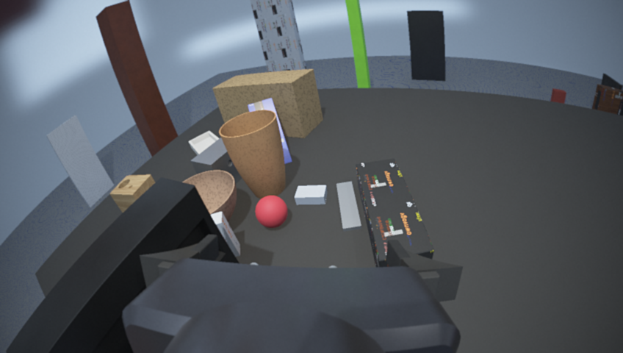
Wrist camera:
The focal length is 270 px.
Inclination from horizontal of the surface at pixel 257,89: 90 deg
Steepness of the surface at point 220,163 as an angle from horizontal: 89 deg
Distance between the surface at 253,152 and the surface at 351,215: 0.150m
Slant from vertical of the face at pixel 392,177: 90 deg
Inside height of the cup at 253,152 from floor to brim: 0.111m
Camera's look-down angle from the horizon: 35 deg
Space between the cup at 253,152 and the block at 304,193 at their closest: 0.026m
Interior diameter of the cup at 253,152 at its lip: 0.080m
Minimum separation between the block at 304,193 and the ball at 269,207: 0.022m
